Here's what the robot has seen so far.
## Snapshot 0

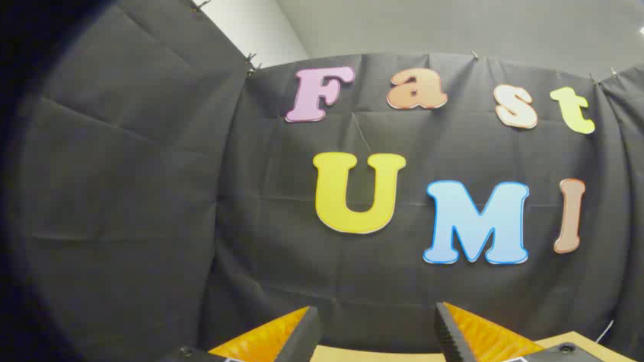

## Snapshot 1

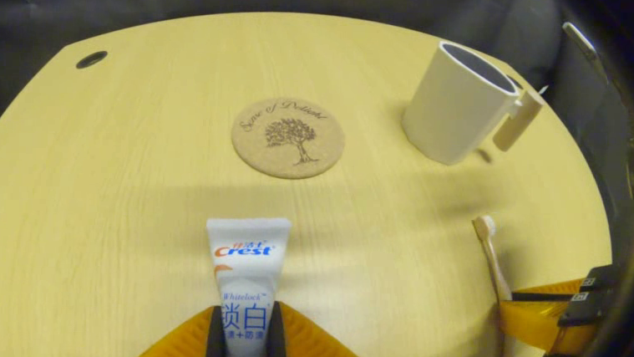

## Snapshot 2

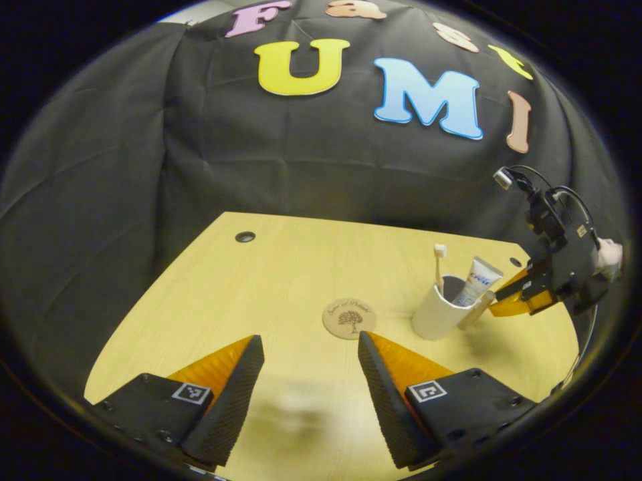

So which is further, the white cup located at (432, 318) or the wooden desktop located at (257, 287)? wooden desktop
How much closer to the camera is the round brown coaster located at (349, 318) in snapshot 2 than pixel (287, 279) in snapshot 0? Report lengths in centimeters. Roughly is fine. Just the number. 32
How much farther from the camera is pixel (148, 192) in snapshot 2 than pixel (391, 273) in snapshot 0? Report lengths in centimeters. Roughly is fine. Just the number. 10
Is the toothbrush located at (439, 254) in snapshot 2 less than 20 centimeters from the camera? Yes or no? No
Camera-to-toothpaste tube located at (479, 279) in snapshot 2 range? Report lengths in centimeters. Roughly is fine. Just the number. 23
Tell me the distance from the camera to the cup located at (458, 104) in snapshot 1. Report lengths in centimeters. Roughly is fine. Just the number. 19
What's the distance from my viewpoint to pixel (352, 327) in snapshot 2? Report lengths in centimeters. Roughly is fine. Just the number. 36
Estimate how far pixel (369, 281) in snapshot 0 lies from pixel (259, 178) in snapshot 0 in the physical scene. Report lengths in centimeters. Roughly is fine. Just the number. 50
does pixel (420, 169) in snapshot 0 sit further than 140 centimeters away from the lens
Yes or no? No
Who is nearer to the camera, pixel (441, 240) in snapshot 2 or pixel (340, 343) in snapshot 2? pixel (340, 343) in snapshot 2
